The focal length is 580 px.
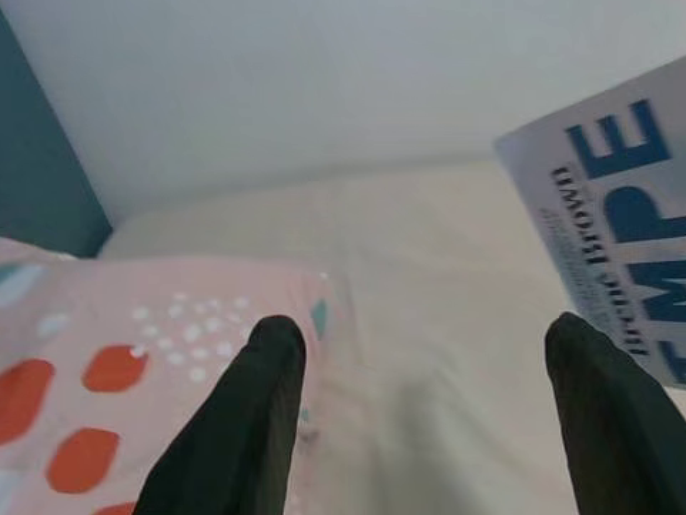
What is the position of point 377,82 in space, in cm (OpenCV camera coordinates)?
(4.8, -24.3, 80.2)

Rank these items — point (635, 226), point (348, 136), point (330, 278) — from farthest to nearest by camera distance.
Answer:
1. point (348, 136)
2. point (330, 278)
3. point (635, 226)

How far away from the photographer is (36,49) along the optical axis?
77.8 centimetres

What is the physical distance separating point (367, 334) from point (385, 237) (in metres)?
0.169

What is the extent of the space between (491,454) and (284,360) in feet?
1.434

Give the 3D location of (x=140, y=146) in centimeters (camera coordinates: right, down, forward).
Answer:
(-28.7, -15.8, 84.5)

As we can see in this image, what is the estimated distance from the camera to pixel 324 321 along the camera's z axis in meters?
0.636

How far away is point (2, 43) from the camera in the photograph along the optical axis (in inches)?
29.04

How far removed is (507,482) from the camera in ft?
1.503

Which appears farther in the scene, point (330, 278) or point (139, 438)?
point (330, 278)

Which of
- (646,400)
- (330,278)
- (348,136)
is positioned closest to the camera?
(646,400)

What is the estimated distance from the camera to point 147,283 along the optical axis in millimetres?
521

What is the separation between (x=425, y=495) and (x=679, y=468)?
43.3 cm

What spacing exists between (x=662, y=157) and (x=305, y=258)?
56.4cm

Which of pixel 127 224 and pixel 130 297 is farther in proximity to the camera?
pixel 127 224

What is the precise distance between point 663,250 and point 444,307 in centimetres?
41.8

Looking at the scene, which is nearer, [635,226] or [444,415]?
[635,226]

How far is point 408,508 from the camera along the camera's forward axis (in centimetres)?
45.8

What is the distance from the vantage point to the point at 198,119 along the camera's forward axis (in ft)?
2.713

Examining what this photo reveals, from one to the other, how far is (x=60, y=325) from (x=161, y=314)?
0.075 metres

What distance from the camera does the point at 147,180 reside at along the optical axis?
2.864ft

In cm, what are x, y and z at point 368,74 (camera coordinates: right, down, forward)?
(3.6, -25.1, 79.7)

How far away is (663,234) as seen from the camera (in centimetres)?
21.1
